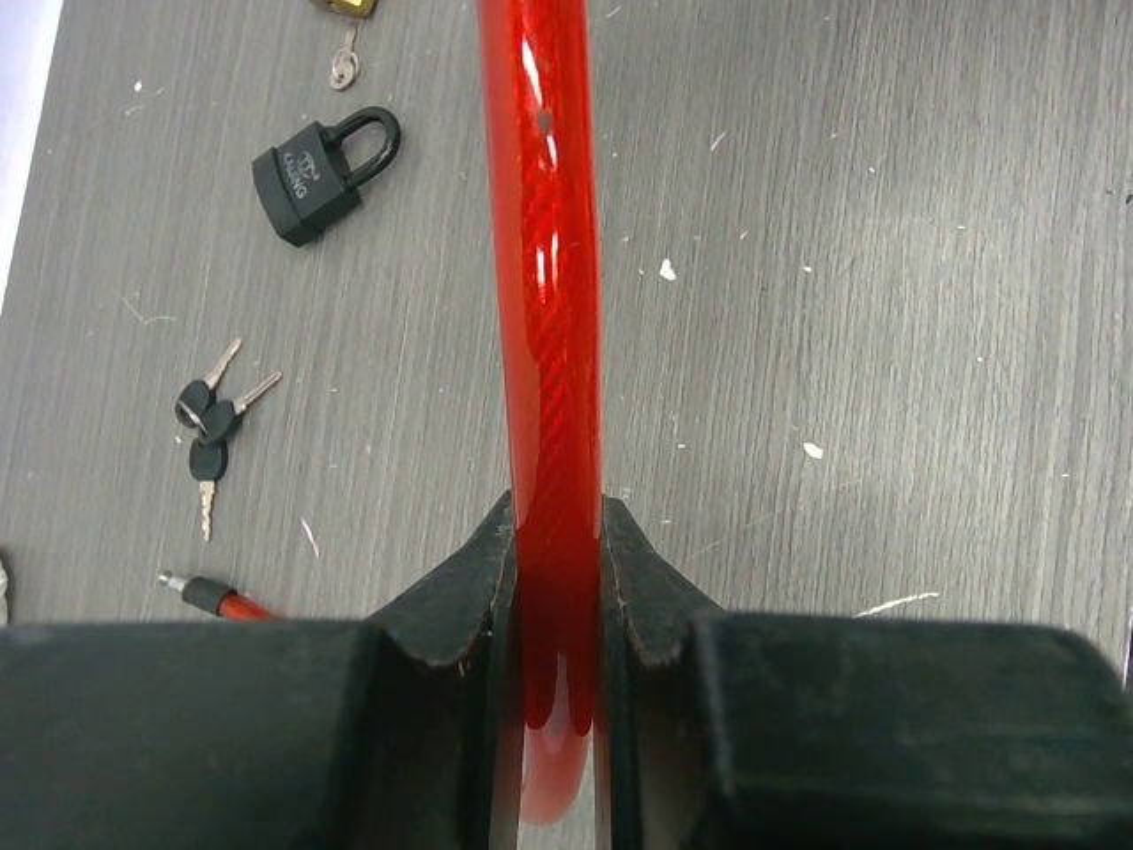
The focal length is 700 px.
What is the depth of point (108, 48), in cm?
50.5
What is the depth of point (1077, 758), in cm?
3.1
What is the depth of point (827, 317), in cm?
29.8
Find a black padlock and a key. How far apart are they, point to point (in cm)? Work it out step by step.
Black padlock: pixel (305, 177), depth ≈ 38.5 cm
Key: pixel (222, 417), depth ≈ 41.1 cm
Gap in the image plane ≈ 14.6 cm
Depth gap = 41.1 − 38.5 = 2.6 cm
Distance = √(gap in the image plane² + depth gap²) = √(14.6² + 2.6²) = 14.8 cm
